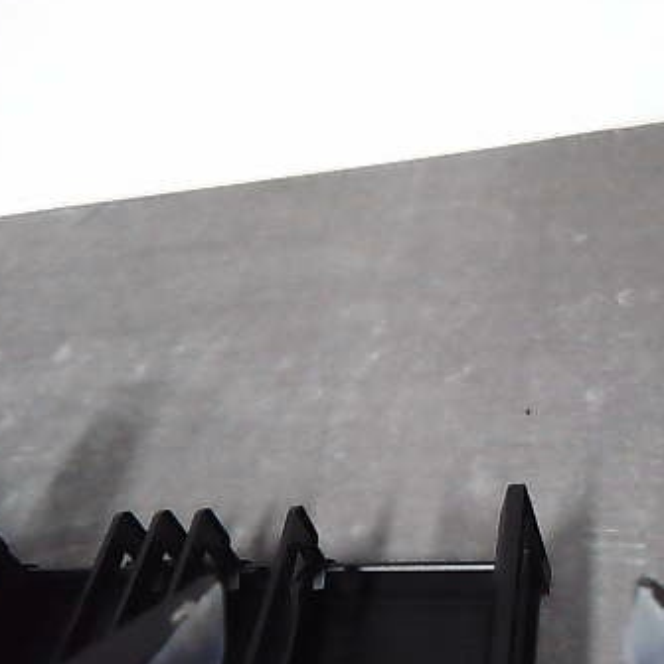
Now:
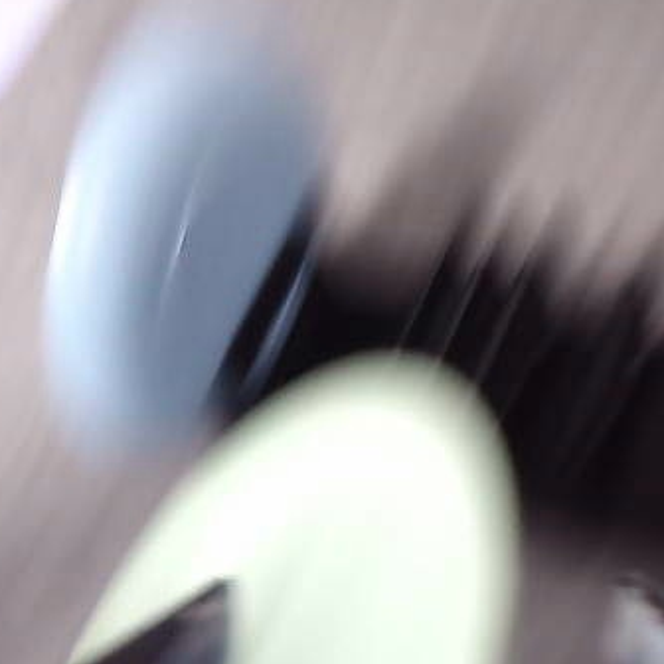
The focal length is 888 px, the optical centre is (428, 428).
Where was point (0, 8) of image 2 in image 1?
out of view
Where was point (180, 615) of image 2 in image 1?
on the gripper
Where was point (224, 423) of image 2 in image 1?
out of view
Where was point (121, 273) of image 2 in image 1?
out of view
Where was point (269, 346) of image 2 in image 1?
out of view
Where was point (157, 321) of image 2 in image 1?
out of view
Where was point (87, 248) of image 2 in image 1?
out of view
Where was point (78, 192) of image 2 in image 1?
out of view
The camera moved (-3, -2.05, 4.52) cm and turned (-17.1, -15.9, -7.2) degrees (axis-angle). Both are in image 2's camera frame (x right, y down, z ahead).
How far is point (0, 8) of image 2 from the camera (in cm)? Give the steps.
Same point in image 1: out of view, so can't triangulate
Depth by eye: about 82.9 cm
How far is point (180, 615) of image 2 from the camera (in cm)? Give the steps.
Same point in image 1: it moves with the camera, so can't triangulate
Depth by eye: about 11.1 cm
